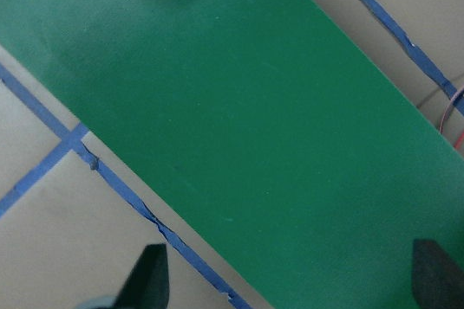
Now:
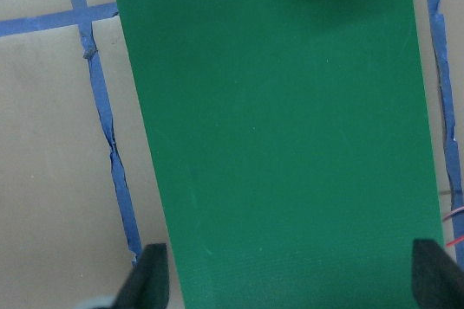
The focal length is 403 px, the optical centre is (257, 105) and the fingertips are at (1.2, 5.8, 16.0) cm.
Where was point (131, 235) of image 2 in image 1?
[214, 280]
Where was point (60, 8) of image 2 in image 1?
[52, 145]
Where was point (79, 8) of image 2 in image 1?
[65, 136]
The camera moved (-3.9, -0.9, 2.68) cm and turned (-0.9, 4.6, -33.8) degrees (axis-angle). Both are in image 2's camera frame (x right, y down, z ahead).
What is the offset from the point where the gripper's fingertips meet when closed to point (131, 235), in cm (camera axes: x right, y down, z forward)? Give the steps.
Same point in image 1: (214, 280)
Lens distortion: small
Corrected for the turn = (214, 280) rotated by (0.9, -4.6, 33.8) degrees = (93, 213)
Shift in x = 93 − 131 = -38 px
Pixels from centre = 93 − 257 = -164 px
Depth = (focal length × move right − pixels from centre × move ahead) / shift = (403 × (-3.9) − (-164) × 2.68) / (-38) = (-1571.7 − (-439.52)) / (-38) = -1132.18 / (-38) = 29.8 cm
Right of the camera = (x − centre x) × depth / focal length = (131 − 257) × 29.8 / 403 = -9.3 cm
Down from the camera = (y − centre y) × depth / focal length = (235 − 105) × 29.8 / 403 = 9.6 cm
From the fingertips = (right, down, depth) − fingertips = (-9.3, 9.6, 29.8) − (1.2, 5.8, 16.0) = (-10.5, 3.8, 13.8) cm
Between the fingers? no
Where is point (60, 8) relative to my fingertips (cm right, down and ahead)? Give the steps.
Same point in image 1: (52, 145)
Lens distortion: small
Corrected for the turn = (52, 145) rotated by (0.9, -4.6, 33.8) degrees = (26, 5)
Shift in x = 26 − 60 = -34 px
Pixels from centre = 26 − 257 = -231 px
Depth = (focal length × move right − pixels from centre × move ahead) / shift = (403 × (-3.9) − (-231) × 2.68) / (-34) = (-1571.7 − (-619.08)) / (-34) = -952.62 / (-34) = 28.0 cm
Right of the camera = (x − centre x) × depth / focal length = (60 − 257) × 28.0 / 403 = -13.7 cm
Down from the camera = (y − centre y) × depth / focal length = (8 − 105) × 28.0 / 403 = -6.7 cm
From the fingertips = (right, down, depth) − fingertips = (-13.7, -6.7, 28.0) − (1.2, 5.8, 16.0) = (-14.9, -12.5, 12.0) cm
Between the fingers? no
